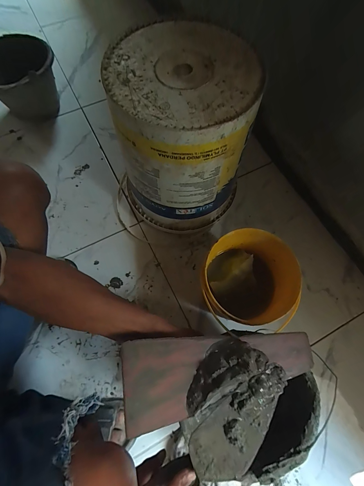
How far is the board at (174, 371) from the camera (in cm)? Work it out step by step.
Endpoints: (122, 379), (313, 366)
Physical size ≈ 27.0 cm
Apparent size = √((313 - 122)² + (379 - 366)²) = 191 px
Focal length ≈ 240 px
Depth = focal length · physical size / apparent size = 240 · 27.0 / 191 = 33.9 cm
